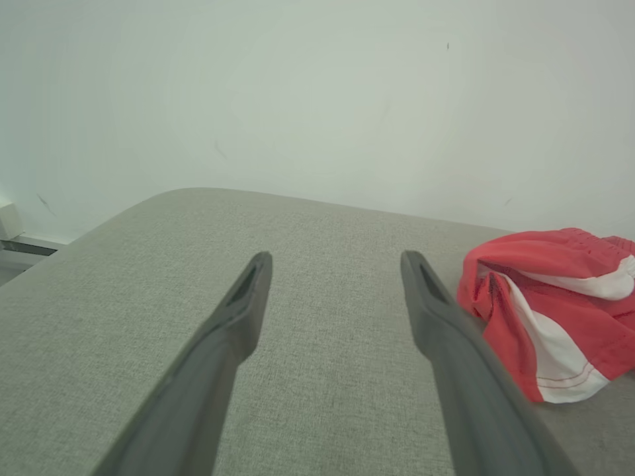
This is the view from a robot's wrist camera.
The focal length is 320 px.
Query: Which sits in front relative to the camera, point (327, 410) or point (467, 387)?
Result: Point (467, 387) is closest.
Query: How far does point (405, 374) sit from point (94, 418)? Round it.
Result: approx 8 inches
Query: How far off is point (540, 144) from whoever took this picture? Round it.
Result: 22 inches, roughly.
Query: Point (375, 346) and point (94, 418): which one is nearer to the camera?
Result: Going with point (94, 418).
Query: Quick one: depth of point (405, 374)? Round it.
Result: That's 9 inches.
